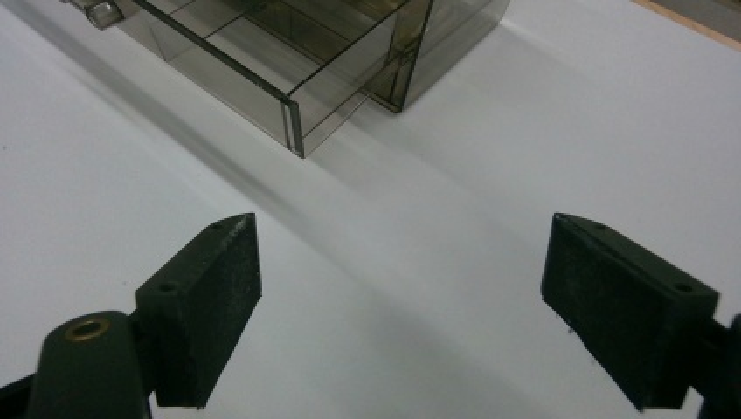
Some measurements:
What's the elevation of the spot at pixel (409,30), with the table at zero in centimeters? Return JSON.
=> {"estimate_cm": 4.9}
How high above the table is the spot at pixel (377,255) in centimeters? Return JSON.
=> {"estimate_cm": 0.0}
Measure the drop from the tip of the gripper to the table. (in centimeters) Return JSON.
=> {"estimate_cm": 5.0}
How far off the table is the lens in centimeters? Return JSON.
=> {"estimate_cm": 14.7}
